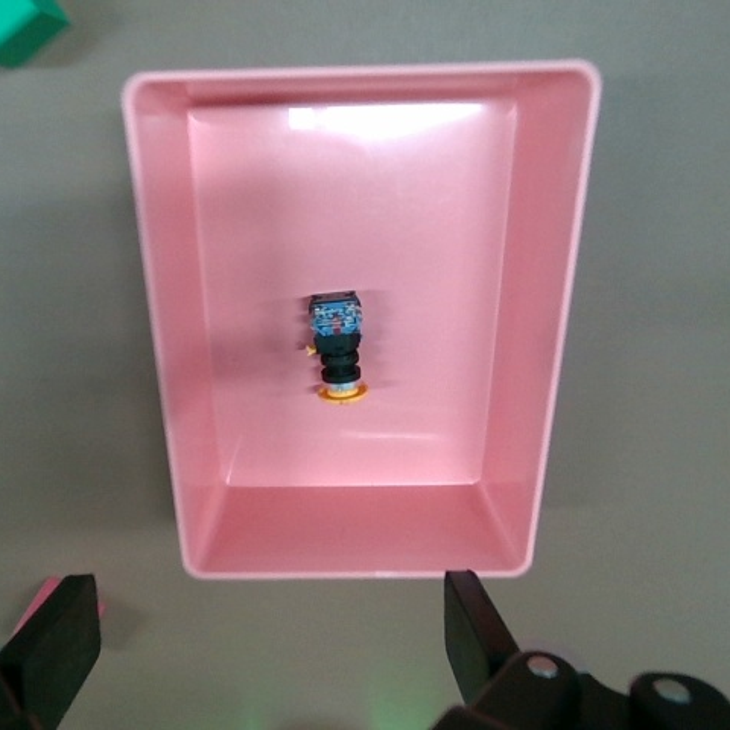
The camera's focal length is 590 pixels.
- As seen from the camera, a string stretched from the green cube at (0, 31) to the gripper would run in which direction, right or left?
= right
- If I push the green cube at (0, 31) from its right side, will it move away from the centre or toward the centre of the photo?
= away from the centre
